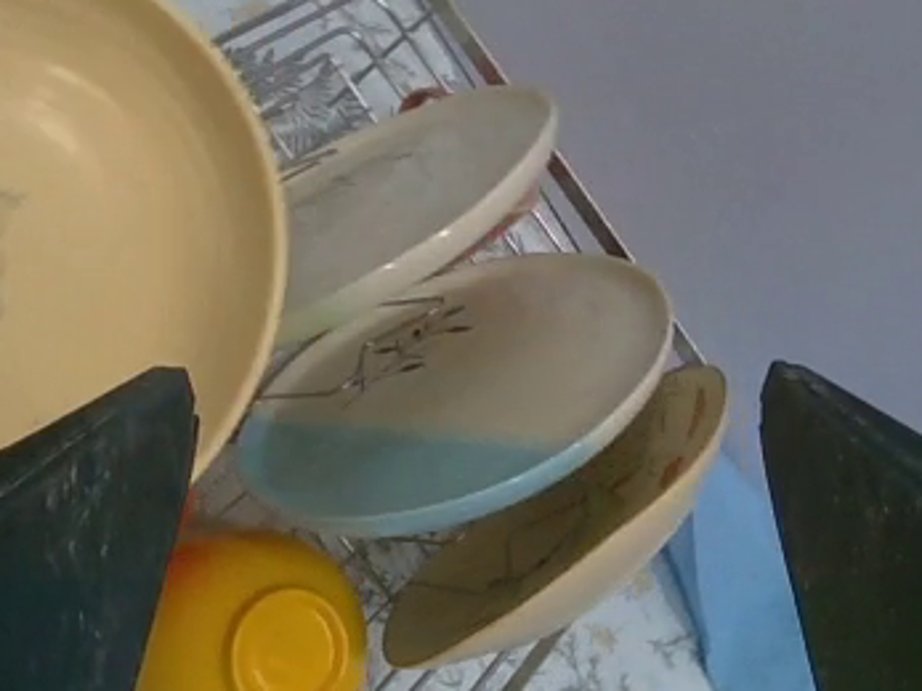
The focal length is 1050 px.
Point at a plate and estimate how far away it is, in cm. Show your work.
Location: (453, 402)
Endpoints: (260, 499), (666, 295)
Span in pixels = √((666 − 260)² + (499 − 295)²) = 454 px
Physical span ≈ 19.5 cm
Depth = focal length × physical span / span in pixels = 1050 × 19.5 / 454 = 45.1 cm
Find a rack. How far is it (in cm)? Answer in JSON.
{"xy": [330, 59], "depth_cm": 63.1}
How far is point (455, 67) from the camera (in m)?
0.686
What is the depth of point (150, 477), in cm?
13.0
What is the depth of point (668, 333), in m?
0.437
